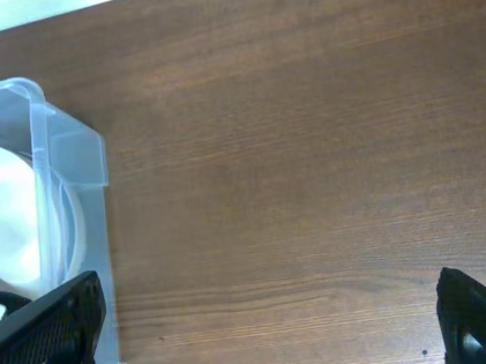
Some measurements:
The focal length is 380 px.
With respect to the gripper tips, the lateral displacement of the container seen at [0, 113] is 27.4 cm left.
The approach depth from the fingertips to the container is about 29.6 cm.
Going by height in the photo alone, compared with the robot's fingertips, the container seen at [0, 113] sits higher.
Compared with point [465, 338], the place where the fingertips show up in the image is higher.
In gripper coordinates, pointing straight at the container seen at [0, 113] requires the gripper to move down.
